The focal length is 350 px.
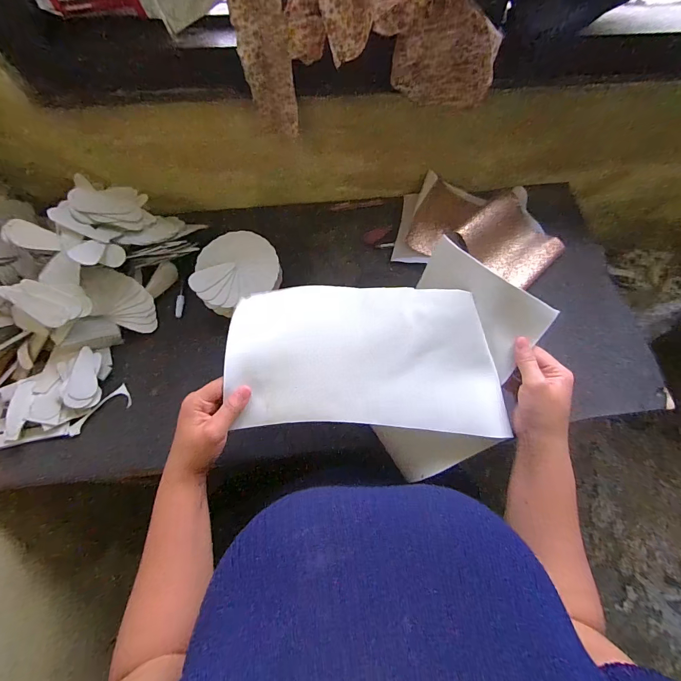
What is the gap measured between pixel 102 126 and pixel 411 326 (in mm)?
518

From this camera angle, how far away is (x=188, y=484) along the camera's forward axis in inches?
14.19

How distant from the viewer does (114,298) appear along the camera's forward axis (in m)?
0.50

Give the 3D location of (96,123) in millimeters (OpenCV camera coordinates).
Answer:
(-344, -306, 488)

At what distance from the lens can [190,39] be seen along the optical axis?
1.447ft

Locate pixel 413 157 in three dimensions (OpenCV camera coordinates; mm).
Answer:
(126, -314, 593)

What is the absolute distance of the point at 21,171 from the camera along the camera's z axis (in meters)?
0.55

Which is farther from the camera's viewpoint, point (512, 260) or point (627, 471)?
point (627, 471)

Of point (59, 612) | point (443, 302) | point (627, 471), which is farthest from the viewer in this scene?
point (627, 471)

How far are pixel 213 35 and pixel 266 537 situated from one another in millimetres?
605

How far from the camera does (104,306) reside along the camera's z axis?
488 mm

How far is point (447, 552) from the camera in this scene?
1.037ft

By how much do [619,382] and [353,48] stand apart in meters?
0.57

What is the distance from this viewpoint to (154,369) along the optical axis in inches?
20.15

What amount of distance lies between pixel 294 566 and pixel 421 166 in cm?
61.8

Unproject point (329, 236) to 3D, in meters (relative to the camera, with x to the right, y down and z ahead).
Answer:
(-0.019, -0.183, 0.609)

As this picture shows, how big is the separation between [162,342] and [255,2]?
0.45 meters

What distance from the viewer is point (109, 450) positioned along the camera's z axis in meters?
0.47

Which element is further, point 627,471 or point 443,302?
point 627,471

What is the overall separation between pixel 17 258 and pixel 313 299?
1.438 feet

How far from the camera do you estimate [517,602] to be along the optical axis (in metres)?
0.28

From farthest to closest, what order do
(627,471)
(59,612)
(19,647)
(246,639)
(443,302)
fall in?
(627,471), (59,612), (19,647), (443,302), (246,639)
